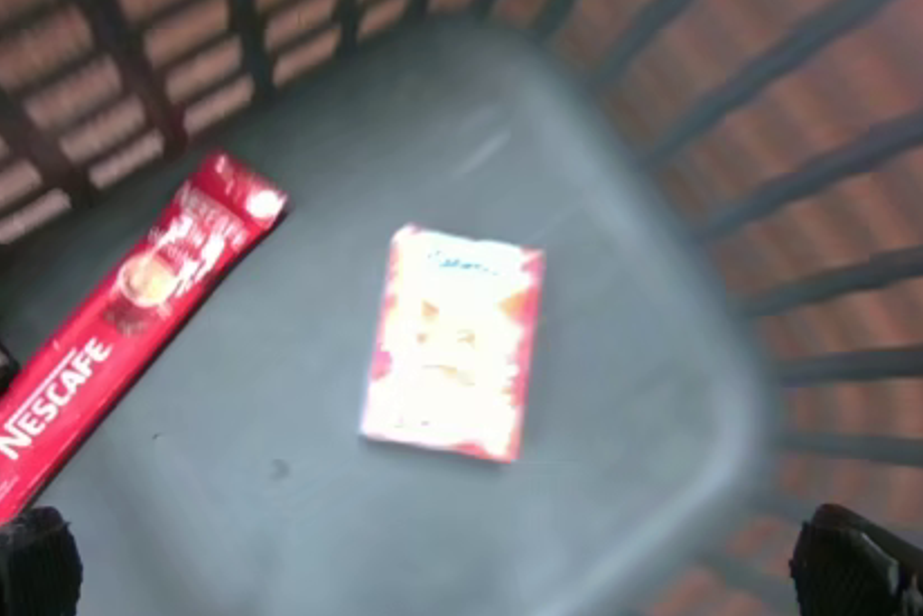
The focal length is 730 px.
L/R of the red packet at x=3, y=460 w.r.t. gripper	left
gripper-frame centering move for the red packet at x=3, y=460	left: 0.139 metres / down: 0.078 metres
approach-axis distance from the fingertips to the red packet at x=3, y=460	0.112 metres
